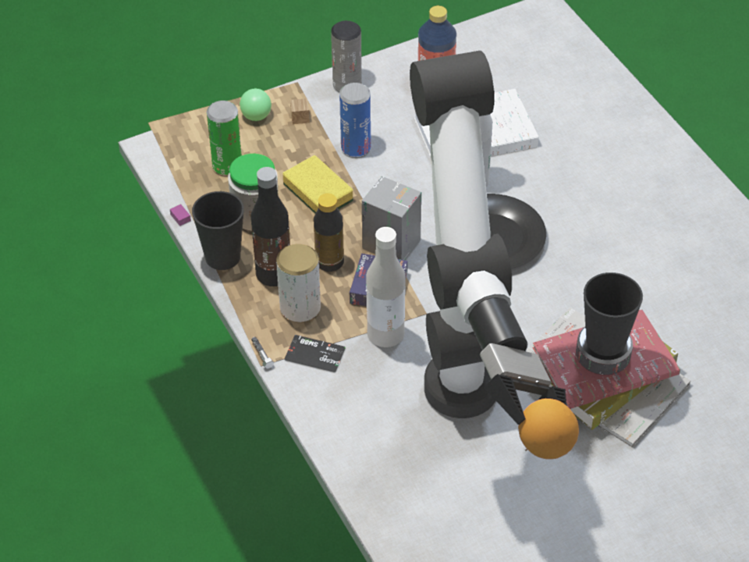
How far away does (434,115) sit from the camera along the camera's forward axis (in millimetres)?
2308

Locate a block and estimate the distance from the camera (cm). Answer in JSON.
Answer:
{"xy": [180, 215], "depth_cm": 290.0}

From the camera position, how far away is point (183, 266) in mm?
3819

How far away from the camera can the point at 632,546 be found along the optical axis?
97.59 inches

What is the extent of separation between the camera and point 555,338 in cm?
267.0

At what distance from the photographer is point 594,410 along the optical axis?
8.507 ft

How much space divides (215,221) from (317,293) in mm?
233

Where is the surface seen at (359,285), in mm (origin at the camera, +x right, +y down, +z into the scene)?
(-25, 7, 2773)

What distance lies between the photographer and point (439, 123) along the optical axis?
7.598 ft

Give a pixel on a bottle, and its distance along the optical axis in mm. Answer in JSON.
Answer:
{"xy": [328, 233], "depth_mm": 2762}

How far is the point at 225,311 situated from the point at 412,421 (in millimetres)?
372

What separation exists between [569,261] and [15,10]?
2.10m

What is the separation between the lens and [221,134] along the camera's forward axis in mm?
2901

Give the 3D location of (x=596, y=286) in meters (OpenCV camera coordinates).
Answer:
(0.334, 0.009, 2.578)

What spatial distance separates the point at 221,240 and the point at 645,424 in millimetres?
735

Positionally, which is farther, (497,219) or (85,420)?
(85,420)

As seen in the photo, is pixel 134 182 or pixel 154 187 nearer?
pixel 154 187

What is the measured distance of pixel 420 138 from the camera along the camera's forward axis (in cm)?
304.0

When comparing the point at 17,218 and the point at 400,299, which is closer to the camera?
the point at 400,299
